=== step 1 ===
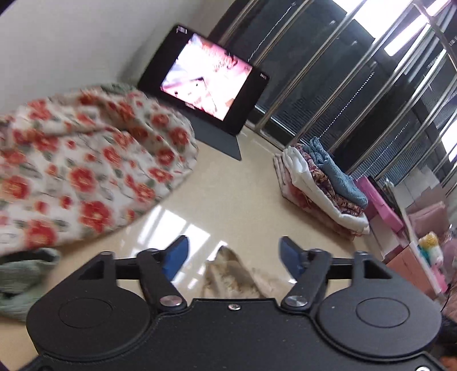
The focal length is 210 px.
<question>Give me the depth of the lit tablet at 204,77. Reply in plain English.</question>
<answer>Estimated at 46.1cm.</answer>
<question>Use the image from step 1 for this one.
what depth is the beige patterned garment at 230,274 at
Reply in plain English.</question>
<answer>Roughly 21.9cm.</answer>
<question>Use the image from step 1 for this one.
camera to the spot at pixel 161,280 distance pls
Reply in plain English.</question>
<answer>It's 7.0cm away.</answer>
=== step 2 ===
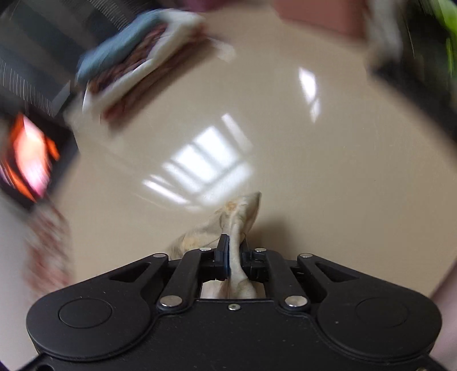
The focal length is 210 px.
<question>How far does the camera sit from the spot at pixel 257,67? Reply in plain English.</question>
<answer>26.9cm from the camera.</answer>
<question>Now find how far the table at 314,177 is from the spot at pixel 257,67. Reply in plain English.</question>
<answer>Looks like 18.5cm.</answer>
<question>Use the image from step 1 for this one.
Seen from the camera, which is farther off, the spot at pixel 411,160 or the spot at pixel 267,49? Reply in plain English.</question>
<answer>Farther: the spot at pixel 411,160</answer>
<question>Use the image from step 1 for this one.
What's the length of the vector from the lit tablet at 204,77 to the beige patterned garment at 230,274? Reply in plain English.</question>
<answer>roughly 43.8cm</answer>
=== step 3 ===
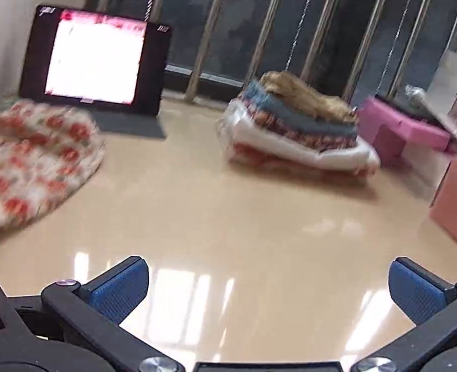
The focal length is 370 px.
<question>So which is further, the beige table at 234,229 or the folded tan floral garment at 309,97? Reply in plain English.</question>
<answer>It would be the folded tan floral garment.</answer>
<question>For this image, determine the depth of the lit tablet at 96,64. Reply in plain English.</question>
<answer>The depth is 66.2cm.</answer>
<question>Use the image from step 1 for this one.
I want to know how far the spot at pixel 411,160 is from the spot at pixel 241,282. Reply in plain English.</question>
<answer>Just about 91.8cm.</answer>
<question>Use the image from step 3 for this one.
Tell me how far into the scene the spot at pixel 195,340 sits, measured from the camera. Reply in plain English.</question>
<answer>It's 27.4cm away.</answer>
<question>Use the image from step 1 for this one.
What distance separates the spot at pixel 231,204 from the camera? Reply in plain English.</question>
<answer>The spot at pixel 231,204 sits about 32.4cm away.</answer>
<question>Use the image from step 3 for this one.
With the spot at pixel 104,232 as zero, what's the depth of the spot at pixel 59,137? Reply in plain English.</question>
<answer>Roughly 9.7cm farther from the camera.</answer>
